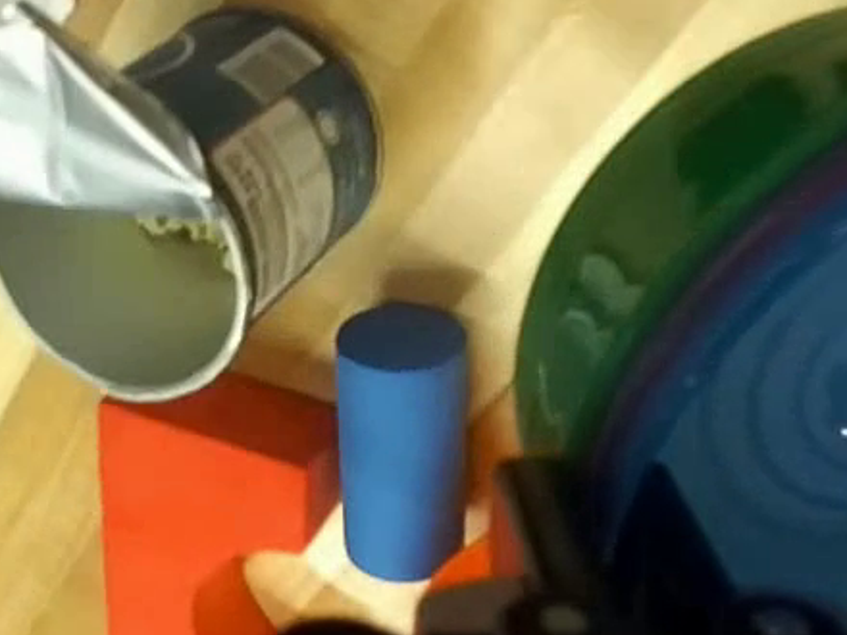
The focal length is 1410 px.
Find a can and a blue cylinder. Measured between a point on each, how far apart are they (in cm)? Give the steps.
Can: at (137, 291), depth ≈ 38.2 cm
Blue cylinder: at (403, 339), depth ≈ 40.6 cm
Gap in the image plane ≈ 7.4 cm
Depth gap = 40.6 - 38.2 = 2.4 cm
Distance = sqrt(gap in the image plane^2 + depth gap^2) = sqrt(7.4^2 + 2.4^2) = 7.8 cm
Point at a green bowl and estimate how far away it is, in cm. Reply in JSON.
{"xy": [813, 83], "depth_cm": 16.0}
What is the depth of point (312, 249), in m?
0.38
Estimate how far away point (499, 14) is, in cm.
36.9
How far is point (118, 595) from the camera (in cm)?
49.5
